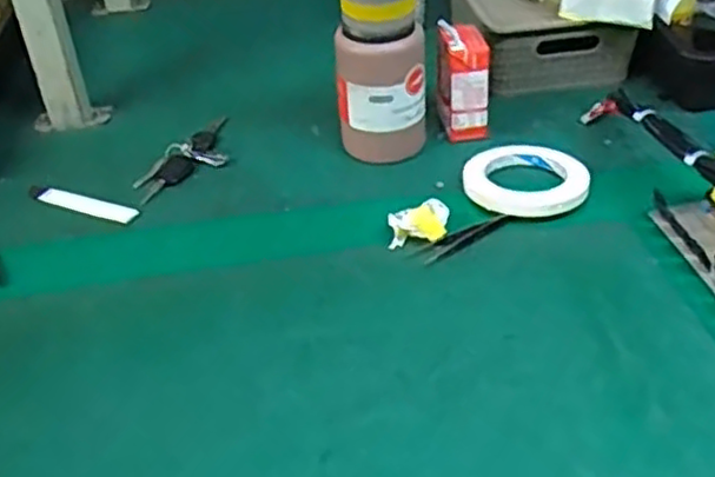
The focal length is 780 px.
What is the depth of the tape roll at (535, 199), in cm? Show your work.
Edges: (462, 181), (591, 181)
Physical size ≈ 12.5 cm
Size in pixels = 591 − 462 = 129 px
Depth = focal length × physical size ÷ size in pixels = 780 × 12.5 ÷ 129 = 75.6 cm
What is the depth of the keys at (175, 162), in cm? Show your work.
Edges: (227, 117), (140, 206)
Physical size ≈ 13.4 cm
Size in pixels = √((227 − 140)² + (206 − 117)²) = 124 px
Depth = focal length × physical size ÷ size in pixels = 780 × 13.4 ÷ 124 = 84.3 cm
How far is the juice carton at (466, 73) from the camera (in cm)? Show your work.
Edges: (463, 23), (460, 142)
Physical size ≈ 12.4 cm
Size in pixels = √((463 − 460)² + (142 − 23)²) = 119 px
Depth = focal length × physical size ÷ size in pixels = 780 × 12.4 ÷ 119 = 81.3 cm
